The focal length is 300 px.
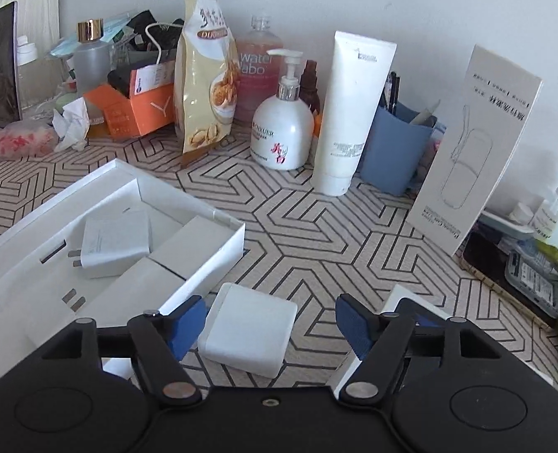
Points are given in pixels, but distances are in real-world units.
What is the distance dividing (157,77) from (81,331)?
0.364 metres

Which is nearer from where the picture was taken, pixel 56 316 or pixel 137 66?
pixel 56 316

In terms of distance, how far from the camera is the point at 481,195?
0.255 meters

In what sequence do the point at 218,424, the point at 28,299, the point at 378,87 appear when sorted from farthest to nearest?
the point at 378,87
the point at 28,299
the point at 218,424

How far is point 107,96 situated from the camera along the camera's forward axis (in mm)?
325

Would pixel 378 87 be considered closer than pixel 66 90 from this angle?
Yes

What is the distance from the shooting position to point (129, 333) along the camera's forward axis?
0.271 feet

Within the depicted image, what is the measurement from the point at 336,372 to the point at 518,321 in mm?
226

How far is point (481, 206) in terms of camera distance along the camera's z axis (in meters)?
0.259

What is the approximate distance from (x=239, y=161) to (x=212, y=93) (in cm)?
9.7

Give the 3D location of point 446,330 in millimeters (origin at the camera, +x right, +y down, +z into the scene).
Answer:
(53, 32, 82)

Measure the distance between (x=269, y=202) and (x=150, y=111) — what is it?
0.204 m

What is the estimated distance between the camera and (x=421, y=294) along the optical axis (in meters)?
0.264

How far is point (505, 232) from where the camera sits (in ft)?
0.948

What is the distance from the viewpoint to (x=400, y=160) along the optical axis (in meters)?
0.344

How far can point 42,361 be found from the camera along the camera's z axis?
0.054 metres

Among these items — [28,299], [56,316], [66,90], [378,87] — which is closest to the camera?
[56,316]

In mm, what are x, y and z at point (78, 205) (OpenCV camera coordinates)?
(-186, -20, 244)

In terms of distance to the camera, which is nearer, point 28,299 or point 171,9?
point 28,299

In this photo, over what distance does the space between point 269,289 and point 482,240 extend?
274 millimetres

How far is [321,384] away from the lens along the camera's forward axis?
19.3 cm

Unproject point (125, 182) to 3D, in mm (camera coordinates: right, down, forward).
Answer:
(-151, -44, 277)

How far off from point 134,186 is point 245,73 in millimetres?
221
